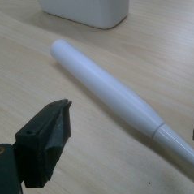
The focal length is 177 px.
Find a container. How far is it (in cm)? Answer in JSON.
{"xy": [87, 10], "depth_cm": 23.6}
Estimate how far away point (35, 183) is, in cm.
6.8
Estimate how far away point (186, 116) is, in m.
0.161
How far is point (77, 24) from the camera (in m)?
0.264
